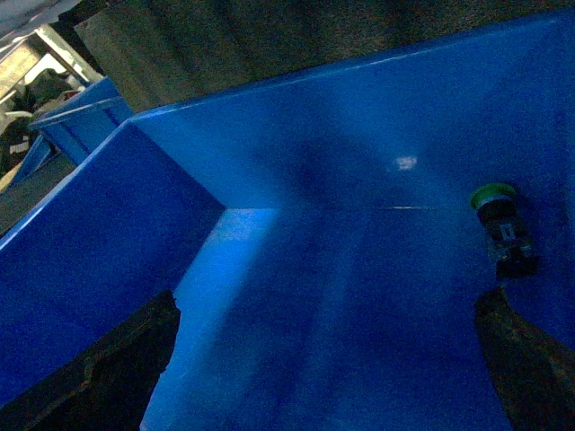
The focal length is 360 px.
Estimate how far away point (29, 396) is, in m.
0.06
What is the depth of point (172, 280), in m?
0.47
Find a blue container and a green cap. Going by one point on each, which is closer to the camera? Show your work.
Blue container: at (332, 286), depth: about 35.7 cm
Green cap: at (496, 189), depth: about 30.2 cm
Comparison: 30.2 < 35.7
Closer: green cap
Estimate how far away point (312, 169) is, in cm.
38.8
